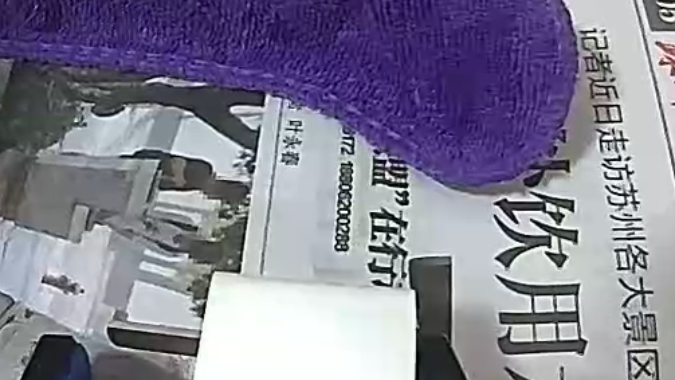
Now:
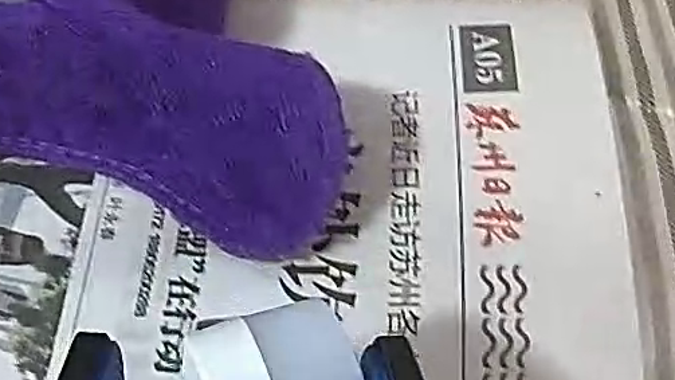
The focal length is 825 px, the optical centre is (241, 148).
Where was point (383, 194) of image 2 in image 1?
[589, 128]
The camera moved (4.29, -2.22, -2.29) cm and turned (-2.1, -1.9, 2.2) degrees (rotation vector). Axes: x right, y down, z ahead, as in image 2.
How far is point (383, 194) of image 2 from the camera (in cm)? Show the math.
Same point in image 1: (589, 128)
Lens distortion: too large to triangulate
Depth by eye ≈ 17.1 cm
